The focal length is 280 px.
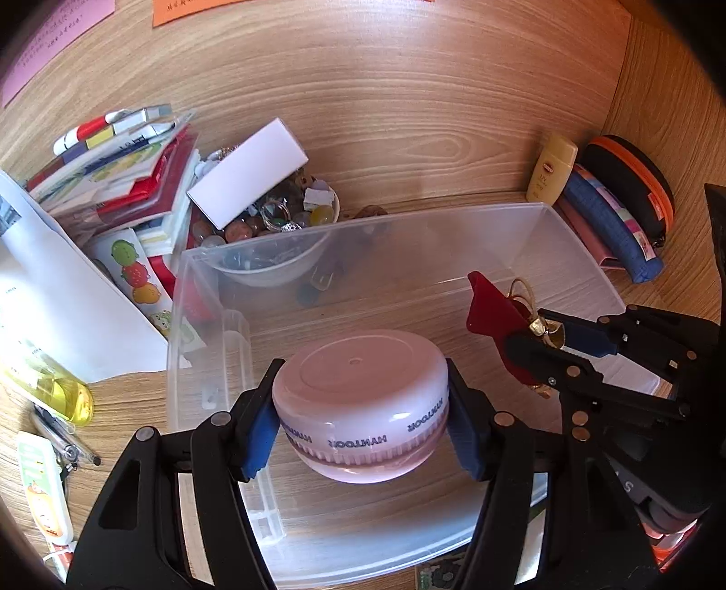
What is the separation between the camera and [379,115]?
20.2 centimetres

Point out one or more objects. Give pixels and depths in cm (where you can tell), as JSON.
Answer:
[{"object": "clear plastic bin", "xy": [586, 254]}, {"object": "squat round jar", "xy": [361, 404], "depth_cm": 7.4}, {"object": "wooden table", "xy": [658, 282]}]

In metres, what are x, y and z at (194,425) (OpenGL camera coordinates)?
(-0.069, -0.054, -0.090)

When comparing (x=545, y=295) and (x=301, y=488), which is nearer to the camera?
(x=301, y=488)

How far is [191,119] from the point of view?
15.1cm

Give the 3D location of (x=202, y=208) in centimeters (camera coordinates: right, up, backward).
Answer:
(-9.7, 5.2, -14.4)

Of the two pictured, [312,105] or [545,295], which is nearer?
[312,105]

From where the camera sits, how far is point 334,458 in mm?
75

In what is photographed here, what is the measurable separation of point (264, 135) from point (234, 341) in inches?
5.02

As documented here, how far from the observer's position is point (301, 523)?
0.118 m

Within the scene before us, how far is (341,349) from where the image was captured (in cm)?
10.3

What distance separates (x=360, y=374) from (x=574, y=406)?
88 mm

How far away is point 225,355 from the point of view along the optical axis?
15.4cm

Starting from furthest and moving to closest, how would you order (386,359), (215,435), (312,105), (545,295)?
(545,295) → (312,105) → (386,359) → (215,435)

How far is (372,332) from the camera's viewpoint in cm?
11.3

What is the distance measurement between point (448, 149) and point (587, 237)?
0.202 m

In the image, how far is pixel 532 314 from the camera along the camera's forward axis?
0.135 metres

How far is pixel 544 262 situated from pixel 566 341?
0.089 m
